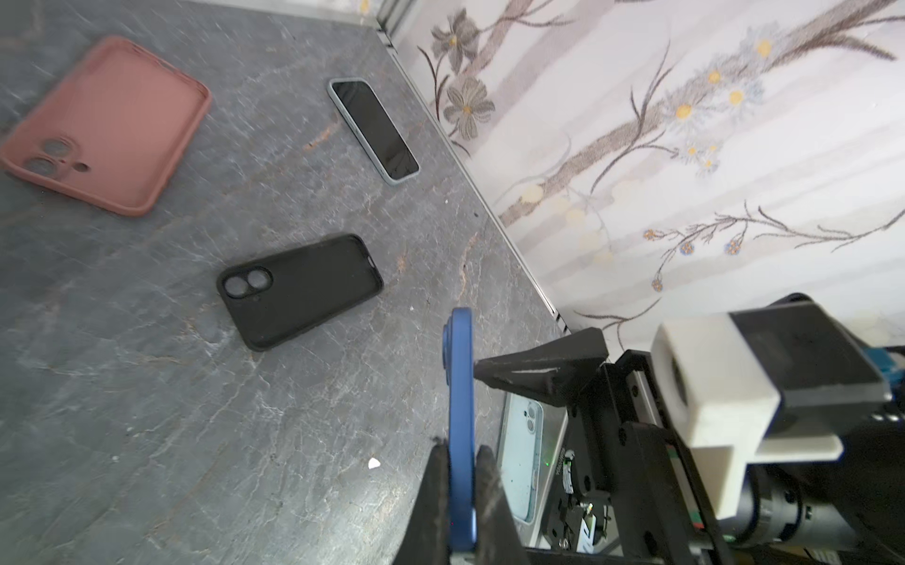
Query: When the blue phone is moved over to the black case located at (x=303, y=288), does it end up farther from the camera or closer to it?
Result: Farther
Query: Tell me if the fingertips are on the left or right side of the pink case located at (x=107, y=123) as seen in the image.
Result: Right
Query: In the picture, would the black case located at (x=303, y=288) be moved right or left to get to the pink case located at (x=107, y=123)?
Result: Left
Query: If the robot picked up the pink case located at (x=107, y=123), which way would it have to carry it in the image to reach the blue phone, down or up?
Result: Down
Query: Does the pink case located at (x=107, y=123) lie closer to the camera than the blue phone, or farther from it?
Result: Farther
